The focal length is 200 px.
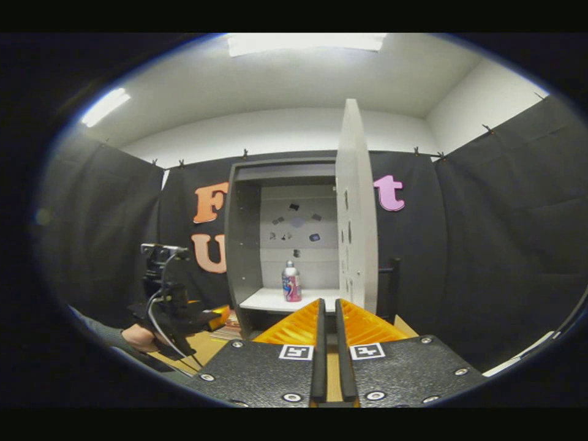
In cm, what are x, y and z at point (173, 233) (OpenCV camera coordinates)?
(-66.7, 7.4, 91.9)

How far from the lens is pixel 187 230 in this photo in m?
0.926

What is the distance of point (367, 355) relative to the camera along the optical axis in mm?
51

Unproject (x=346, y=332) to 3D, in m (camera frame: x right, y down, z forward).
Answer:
(0.024, 0.062, 0.078)

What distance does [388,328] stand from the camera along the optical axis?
0.076 m

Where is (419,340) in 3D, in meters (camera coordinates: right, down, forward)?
(0.048, 0.056, 0.052)

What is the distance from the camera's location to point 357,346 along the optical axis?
2.32 inches

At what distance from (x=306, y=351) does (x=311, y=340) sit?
12mm

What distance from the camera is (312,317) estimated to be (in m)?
0.098

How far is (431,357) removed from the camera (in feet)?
0.130

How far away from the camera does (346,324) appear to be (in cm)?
8.7

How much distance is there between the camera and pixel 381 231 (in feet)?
3.042

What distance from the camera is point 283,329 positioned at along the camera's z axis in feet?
0.279
